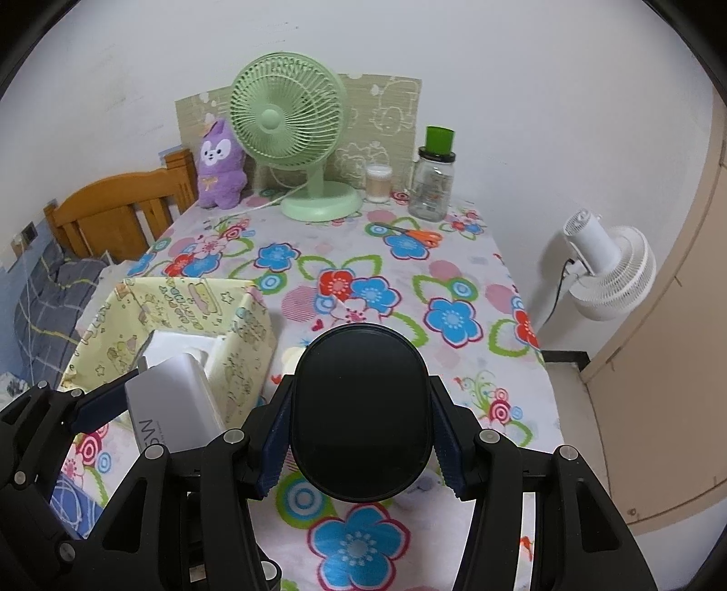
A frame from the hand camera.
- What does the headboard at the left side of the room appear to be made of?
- It appears to be made of wood.
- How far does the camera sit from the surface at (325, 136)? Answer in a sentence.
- The surface at (325, 136) is at a depth of 14.4 inches.
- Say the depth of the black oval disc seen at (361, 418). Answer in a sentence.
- The camera is separated from the black oval disc seen at (361, 418) by 4.0 inches.
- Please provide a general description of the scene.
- The scene shows a table with a colourful floral covering in a room with pale walls. Along its far side are a green fan, a purple plush toy and a clear jar with a green lid, while an open patterned box holding a white object sits on the left. A white fan is mounted to the right of the table, and black gripper parts occupy the foreground.
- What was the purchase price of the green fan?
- The photo cannot show that.
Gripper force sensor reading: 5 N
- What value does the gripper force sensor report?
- It reports 5 N.
